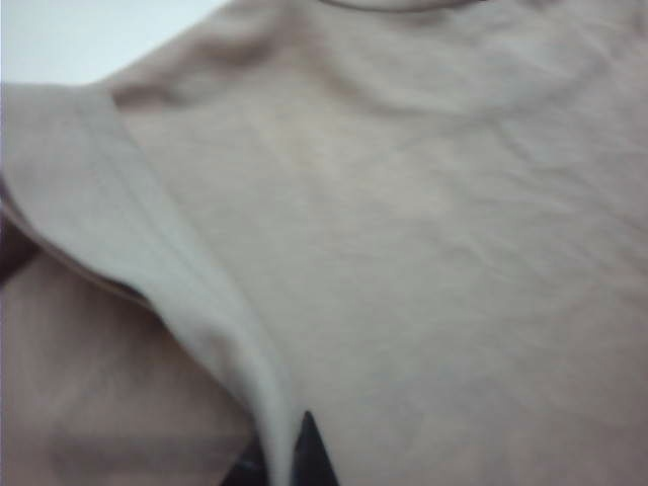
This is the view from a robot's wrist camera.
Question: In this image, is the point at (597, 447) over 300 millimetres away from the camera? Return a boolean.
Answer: false

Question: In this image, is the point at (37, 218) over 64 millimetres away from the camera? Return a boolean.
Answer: true

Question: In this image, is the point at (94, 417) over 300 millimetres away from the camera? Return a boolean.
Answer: false

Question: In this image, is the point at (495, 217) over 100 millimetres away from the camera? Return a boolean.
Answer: true

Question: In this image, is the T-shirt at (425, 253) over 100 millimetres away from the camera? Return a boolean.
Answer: true

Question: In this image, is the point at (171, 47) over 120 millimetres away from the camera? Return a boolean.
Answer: true

